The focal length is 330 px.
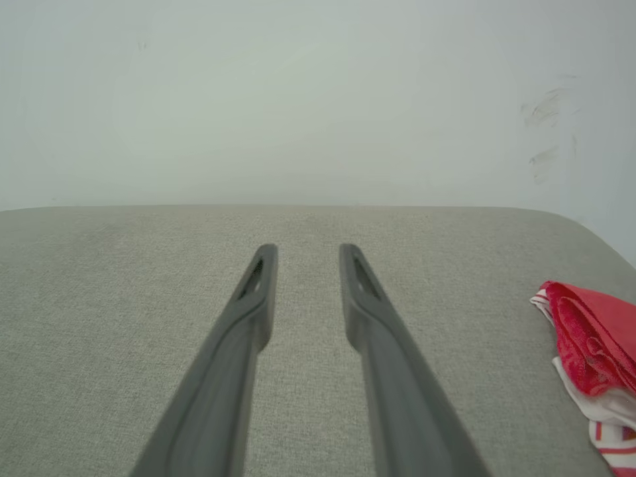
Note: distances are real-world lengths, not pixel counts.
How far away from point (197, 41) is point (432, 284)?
58.1 centimetres

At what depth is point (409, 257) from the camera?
39.0 centimetres

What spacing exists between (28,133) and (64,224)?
0.39 m

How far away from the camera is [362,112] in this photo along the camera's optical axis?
61.6cm

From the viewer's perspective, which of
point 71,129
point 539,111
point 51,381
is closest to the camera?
point 51,381

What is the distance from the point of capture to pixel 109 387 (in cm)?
25.8

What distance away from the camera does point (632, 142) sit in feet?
1.97

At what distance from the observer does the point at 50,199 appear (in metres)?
0.79

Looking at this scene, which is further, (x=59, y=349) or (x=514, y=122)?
(x=514, y=122)

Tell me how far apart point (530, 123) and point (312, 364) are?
60.7cm

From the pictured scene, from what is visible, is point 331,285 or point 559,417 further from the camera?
point 331,285

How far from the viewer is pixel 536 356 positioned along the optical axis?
277mm

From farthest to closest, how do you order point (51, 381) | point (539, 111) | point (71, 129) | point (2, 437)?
point (71, 129)
point (539, 111)
point (51, 381)
point (2, 437)

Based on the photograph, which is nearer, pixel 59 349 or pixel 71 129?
pixel 59 349

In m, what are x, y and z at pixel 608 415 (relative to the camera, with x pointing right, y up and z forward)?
(0.209, -0.128, 0.230)

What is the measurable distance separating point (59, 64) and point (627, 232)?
1242 mm

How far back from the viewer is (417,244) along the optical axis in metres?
0.41

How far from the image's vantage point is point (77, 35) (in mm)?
580

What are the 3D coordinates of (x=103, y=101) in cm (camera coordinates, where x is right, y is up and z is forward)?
(-45.1, 28.8, 64.5)

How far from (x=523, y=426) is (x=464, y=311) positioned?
0.356 ft

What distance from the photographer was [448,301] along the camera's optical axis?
329mm

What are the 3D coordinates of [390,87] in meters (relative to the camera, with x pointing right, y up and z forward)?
(0.132, 0.276, 0.589)

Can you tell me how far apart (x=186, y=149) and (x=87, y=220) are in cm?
25.4
